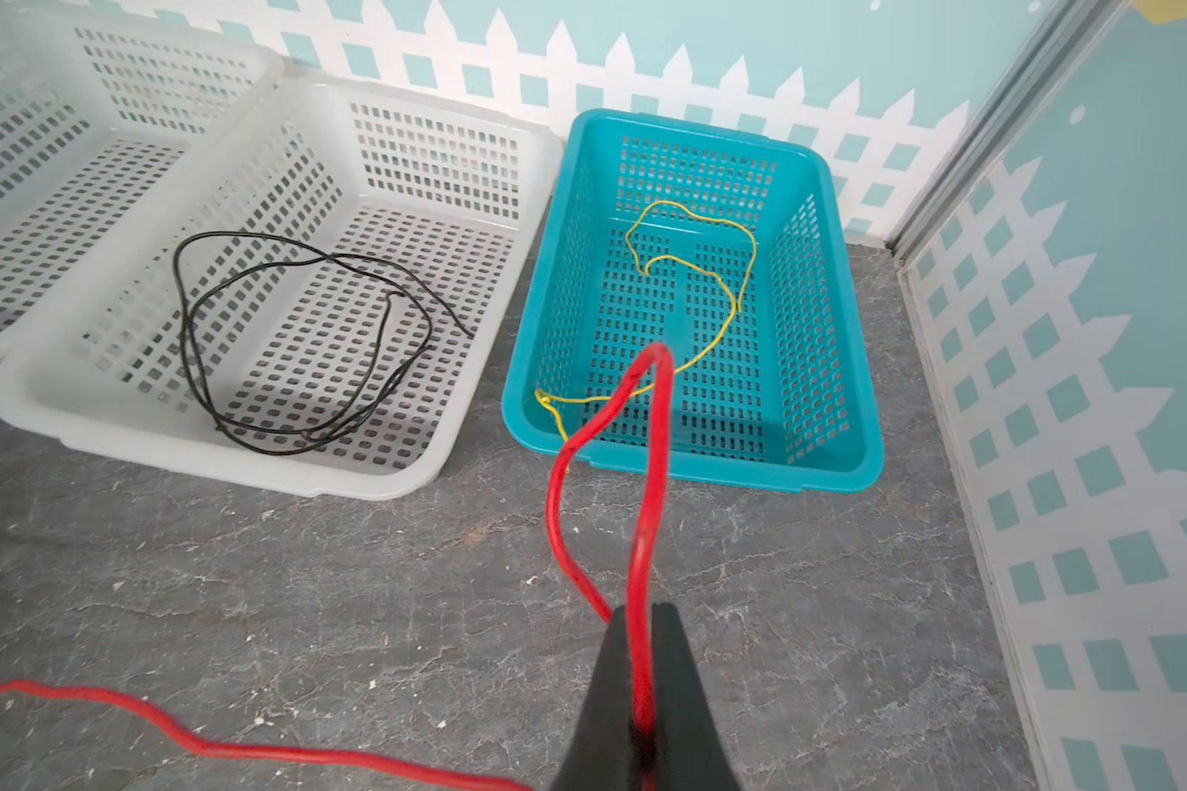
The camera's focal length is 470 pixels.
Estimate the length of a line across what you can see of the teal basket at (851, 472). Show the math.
True size ≈ 26.8 cm
Edges: (534, 272), (862, 334)
Size in the image = √((862 - 534)² + (334 - 272)²) = 334 px
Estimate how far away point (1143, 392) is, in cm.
34.1
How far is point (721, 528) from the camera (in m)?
0.397
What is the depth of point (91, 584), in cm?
31.7
